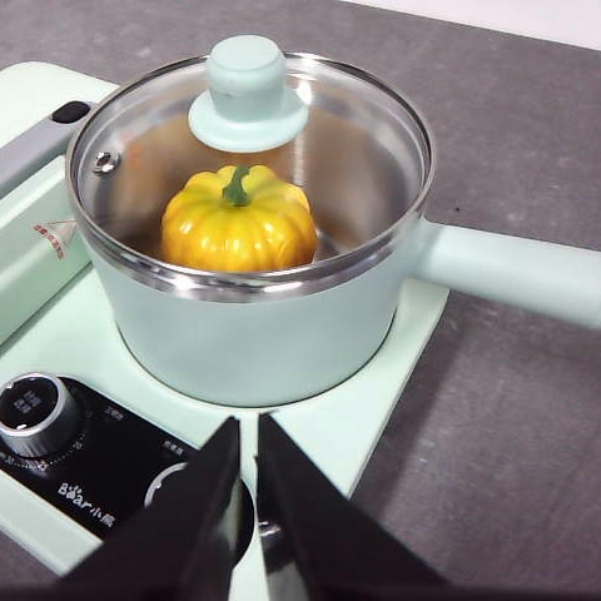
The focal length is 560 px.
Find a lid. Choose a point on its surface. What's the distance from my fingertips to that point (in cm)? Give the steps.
Where the fingertips would meet: pixel (251, 434), depth ≈ 12.3 cm
Lid: pixel (359, 157), depth ≈ 27.9 cm
Ahead = object depth - fingertip depth = 27.9 - 12.3 = 15.6 cm
Right of the fingertips ≈ 5.5 cm
Down from the fingertips ≈ -10.0 cm
Distance = sqrt(ahead^2 + right^2 + down^2) = sqrt(15.6^2 + 5.5^2 + (-10.0)^2) = 19.3 cm
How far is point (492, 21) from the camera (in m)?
0.60
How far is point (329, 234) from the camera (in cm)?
30.6
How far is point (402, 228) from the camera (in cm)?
21.5
